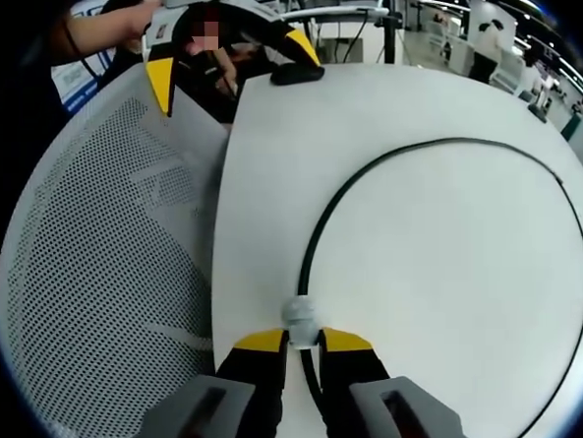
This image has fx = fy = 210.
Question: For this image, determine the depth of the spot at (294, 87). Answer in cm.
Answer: 31.1 centimeters

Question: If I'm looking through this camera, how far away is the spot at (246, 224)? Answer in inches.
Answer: 6.7 inches

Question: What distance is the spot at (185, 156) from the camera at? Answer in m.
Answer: 0.203 meters

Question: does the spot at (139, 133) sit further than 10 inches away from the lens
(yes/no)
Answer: no

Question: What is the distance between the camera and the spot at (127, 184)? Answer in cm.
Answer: 14.2 centimeters

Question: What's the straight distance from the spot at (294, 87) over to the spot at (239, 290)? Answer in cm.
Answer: 33.2 centimeters

